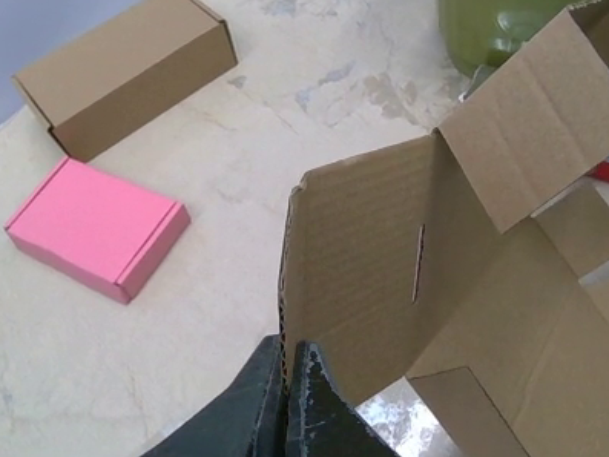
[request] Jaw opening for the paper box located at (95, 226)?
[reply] 8.6 cm
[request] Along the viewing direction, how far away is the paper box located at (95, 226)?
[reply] 46.6 cm
